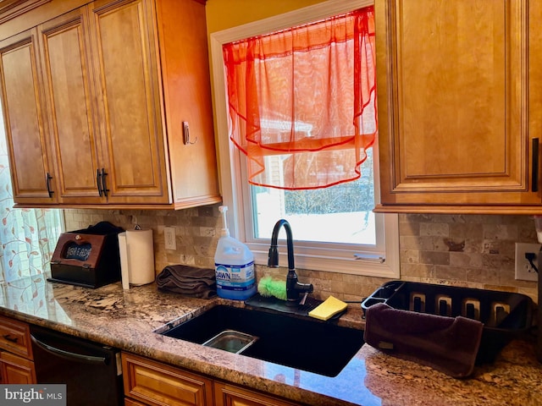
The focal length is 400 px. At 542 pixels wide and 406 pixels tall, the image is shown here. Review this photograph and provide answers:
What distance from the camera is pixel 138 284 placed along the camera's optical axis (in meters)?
2.05

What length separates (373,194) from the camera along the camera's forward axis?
5.20ft

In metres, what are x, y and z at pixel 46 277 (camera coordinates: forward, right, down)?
(2.29, -1.31, 0.44)

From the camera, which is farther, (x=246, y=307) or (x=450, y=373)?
(x=246, y=307)

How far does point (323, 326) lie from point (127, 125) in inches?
46.5

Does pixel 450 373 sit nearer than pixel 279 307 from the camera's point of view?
Yes

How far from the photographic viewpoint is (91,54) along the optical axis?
1.77 metres

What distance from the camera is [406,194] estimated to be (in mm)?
1122

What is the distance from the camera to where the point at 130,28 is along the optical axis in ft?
5.41

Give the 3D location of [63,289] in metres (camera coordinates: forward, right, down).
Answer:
(2.04, -1.07, 0.45)

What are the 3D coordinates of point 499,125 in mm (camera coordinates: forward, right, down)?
(995, 575, -195)

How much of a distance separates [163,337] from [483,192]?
1.13 meters

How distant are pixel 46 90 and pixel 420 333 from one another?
1984mm

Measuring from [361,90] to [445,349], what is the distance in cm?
93

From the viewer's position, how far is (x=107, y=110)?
5.80 ft

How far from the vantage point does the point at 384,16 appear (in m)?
1.09

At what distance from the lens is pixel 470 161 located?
103cm

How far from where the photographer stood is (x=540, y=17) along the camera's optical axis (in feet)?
3.03

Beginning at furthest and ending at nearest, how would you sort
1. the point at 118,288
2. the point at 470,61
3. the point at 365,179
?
the point at 118,288 → the point at 365,179 → the point at 470,61

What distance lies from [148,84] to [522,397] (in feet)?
5.28

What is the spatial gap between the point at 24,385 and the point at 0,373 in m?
0.25

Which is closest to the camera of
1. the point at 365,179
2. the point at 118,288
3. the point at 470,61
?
the point at 470,61

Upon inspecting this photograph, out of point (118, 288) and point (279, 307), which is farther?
point (118, 288)
